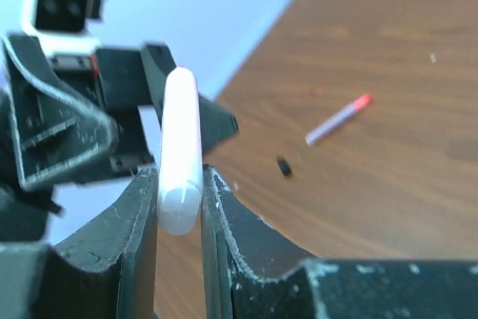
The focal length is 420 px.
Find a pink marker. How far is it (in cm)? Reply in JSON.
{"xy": [354, 107], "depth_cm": 56.5}
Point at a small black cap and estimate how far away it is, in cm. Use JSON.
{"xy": [283, 163], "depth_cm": 59.1}
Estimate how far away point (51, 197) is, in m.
0.36
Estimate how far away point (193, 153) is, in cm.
13.6
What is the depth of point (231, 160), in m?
0.69
